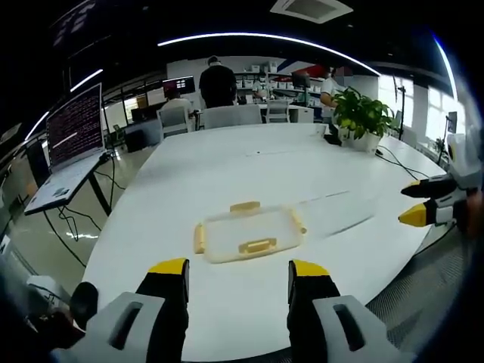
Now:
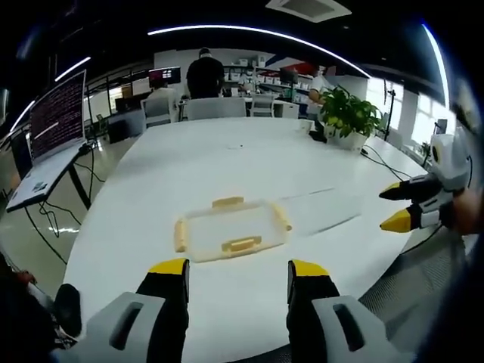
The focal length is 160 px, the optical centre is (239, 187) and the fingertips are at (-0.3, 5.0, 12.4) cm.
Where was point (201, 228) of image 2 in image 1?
[219, 231]
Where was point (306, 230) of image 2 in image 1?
[322, 232]
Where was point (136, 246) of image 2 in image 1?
[156, 248]
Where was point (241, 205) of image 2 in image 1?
[258, 209]
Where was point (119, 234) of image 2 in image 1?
[140, 237]
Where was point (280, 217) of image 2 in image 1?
[296, 220]
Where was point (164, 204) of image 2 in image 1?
[184, 210]
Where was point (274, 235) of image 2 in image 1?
[289, 237]
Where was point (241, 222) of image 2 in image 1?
[258, 226]
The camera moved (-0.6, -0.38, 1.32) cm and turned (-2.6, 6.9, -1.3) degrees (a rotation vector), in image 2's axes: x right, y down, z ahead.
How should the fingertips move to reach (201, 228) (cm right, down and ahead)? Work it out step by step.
Match in image 1: (219, 231)
Lens distortion: small
Corrected for the turn = (219, 231) rotated by (2.6, -6.9, 1.3) degrees = (198, 223)
Shift in y = 223 − 228 = -5 px, too small to triangulate
Depth by eye ≈ 27.7 cm
Right of the camera ≈ -6.9 cm
Down from the camera ≈ 7.4 cm
From the fingertips = (right, down, depth) − fingertips = (-6.9, 7.4, 27.7) − (-0.3, 5.0, 12.4) = (-6.6, 2.4, 15.3) cm
Between the fingers? no
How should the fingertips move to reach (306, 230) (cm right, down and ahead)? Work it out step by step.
Match in image 1: (322, 232)
Lens distortion: too large to triangulate
Depth by eye ≈ 27.5 cm
Right of the camera ≈ 12.7 cm
Down from the camera ≈ 8.1 cm
From the fingertips = (right, down, depth) − fingertips = (12.7, 8.1, 27.5) − (-0.3, 5.0, 12.4) = (13.0, 3.1, 15.1) cm
Between the fingers? no
